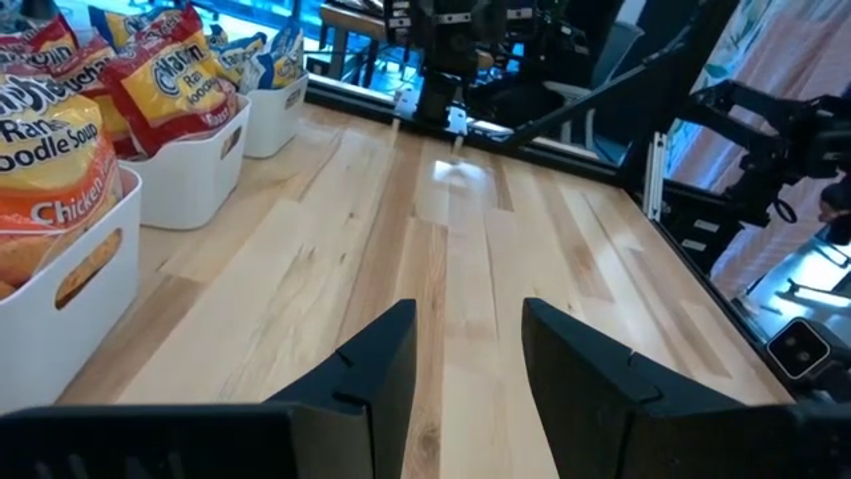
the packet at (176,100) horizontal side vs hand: Left.
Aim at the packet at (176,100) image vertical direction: Up.
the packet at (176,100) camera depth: 317 mm.
